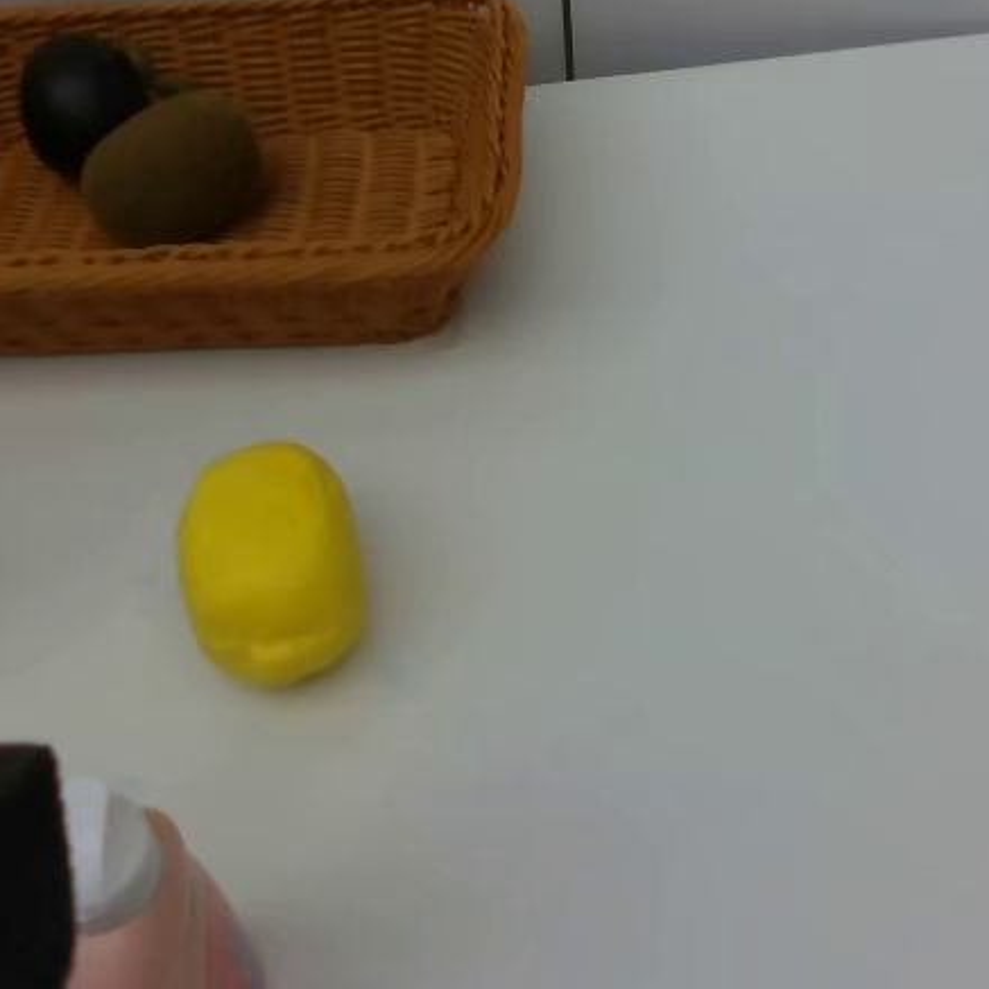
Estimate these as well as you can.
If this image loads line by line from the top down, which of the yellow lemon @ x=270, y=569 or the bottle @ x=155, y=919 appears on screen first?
The yellow lemon

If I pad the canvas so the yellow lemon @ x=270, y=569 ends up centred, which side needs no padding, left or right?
Right

